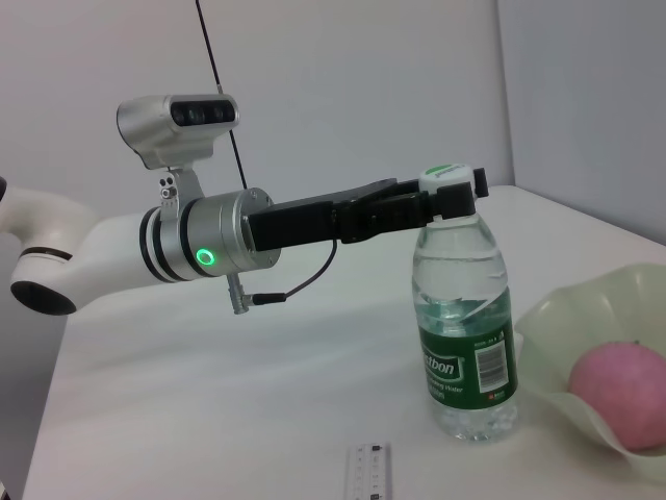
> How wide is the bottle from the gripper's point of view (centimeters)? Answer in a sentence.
A grasp on the bottle requires a jaw opening of about 5.6 centimetres.
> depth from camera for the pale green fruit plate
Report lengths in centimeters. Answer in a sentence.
The z-distance from the camera to the pale green fruit plate is 44.7 centimetres.
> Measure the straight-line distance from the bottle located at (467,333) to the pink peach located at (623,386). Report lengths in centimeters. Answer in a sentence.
The bottle and the pink peach are 9.0 centimetres apart.
